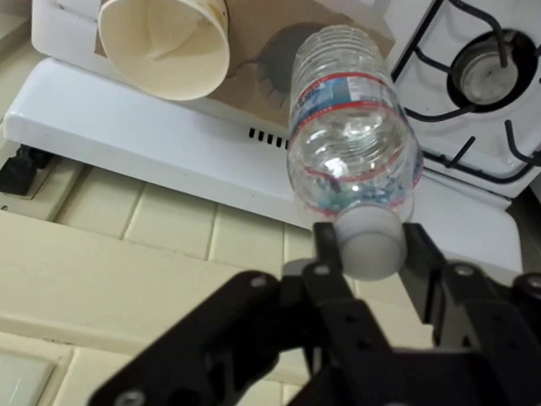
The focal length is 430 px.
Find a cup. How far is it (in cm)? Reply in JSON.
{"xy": [163, 29], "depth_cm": 33.0}
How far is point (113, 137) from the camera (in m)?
0.42
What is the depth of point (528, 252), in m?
0.63
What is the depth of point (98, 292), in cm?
35.1
